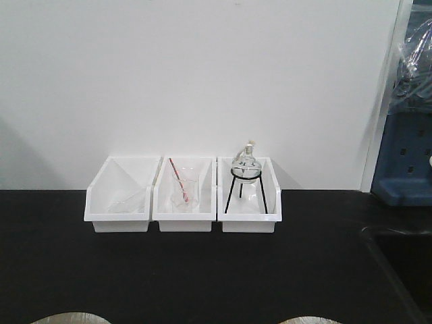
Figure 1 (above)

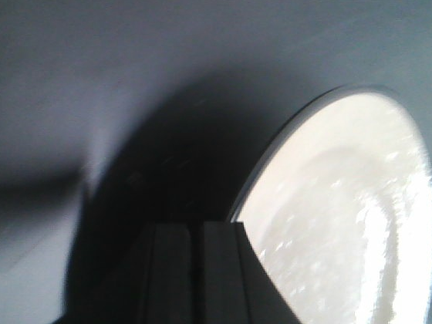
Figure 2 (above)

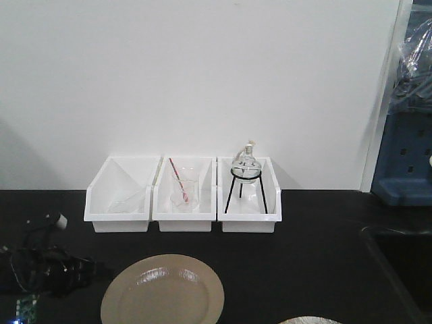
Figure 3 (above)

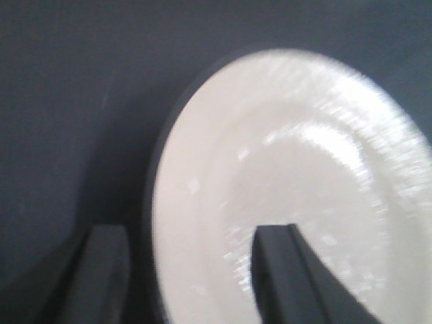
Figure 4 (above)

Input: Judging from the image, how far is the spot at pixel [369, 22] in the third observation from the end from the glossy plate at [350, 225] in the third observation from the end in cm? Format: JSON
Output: {"result_cm": 13.7}
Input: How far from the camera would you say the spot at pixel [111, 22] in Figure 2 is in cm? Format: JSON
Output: {"result_cm": 13.4}
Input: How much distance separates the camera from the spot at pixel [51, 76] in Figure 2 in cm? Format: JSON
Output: {"result_cm": 12.3}
